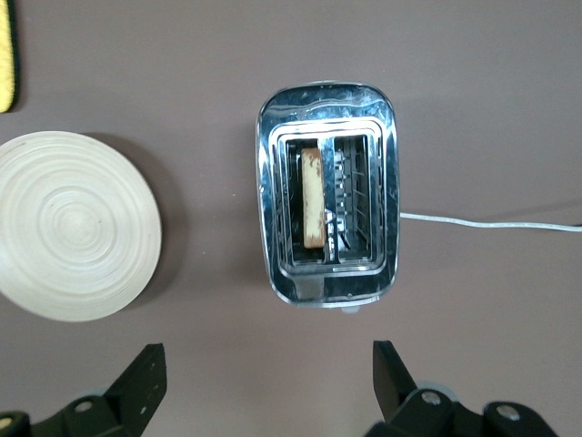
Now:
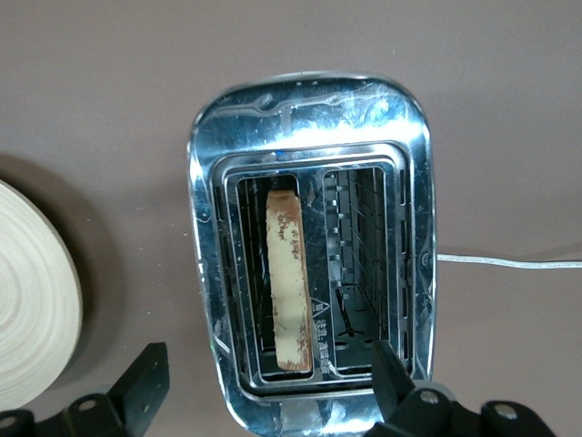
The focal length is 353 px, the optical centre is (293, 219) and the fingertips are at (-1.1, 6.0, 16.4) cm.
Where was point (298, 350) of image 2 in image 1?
[318, 227]
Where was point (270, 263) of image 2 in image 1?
[304, 180]
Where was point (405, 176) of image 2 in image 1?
[380, 141]
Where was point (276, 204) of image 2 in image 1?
[308, 151]
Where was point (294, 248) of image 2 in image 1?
[317, 171]
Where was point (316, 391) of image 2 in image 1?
[326, 272]
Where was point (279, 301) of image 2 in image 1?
[309, 198]
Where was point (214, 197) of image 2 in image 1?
[271, 150]
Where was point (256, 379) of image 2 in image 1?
[290, 263]
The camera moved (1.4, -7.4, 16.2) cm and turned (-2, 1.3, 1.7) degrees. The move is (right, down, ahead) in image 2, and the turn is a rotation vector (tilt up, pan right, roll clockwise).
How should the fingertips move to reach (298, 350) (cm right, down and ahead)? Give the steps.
Match in image 1: (318, 227)
Lens distortion: small
With the camera's turn undone = (318, 227) rotated by (2, -1.3, -1.7) degrees = (310, 214)
Shift in y = 214 − 350 = -136 px
Pixels from centre = 214 − 219 = -5 px
Depth = (focal length × move down − pixels from centre × move ahead) ÷ shift = (353 × (-7.4) − (-5) × 16.2) ÷ (-136) = (-2612.2 − (-81)) ÷ (-136) = -2531.2 ÷ (-136) = 18.6 cm
Right of the camera = (x − centre x) × depth ÷ focal length = (298 − 293) × 18.6 ÷ 353 = 0.3 cm
Down from the camera = (y − centre y) × depth ÷ focal length = (350 − 219) × 18.6 ÷ 353 = 6.9 cm
Offset = (right, down, depth) − fingertips = (0.3, 6.9, 18.6) − (-1.1, 6.0, 16.4) = (1.4, 0.9, 2.2) cm
Between the fingers? no
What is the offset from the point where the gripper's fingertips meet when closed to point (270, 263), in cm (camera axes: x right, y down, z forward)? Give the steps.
Match in image 1: (304, 180)
Lens distortion: small
With the camera's turn undone = (304, 180) rotated by (2, -1.3, -1.7) degrees = (295, 167)
Shift in y = 167 − 263 = -96 px
Pixels from centre = 167 − 219 = -52 px
Depth = (focal length × move down − pixels from centre × move ahead) ÷ shift = (353 × (-7.4) − (-52) × 16.2) ÷ (-96) = (-2612.2 − (-842.4)) ÷ (-96) = -1769.8 ÷ (-96) = 18.4 cm
Right of the camera = (x − centre x) × depth ÷ focal length = (270 − 293) × 18.4 ÷ 353 = -1.2 cm
Down from the camera = (y − centre y) × depth ÷ focal length = (263 − 219) × 18.4 ÷ 353 = 2.3 cm
Offset = (right, down, depth) − fingertips = (-1.2, 2.3, 18.4) − (-1.1, 6.0, 16.4) = (-0.1, -3.7, 2.0) cm
Between the fingers? no
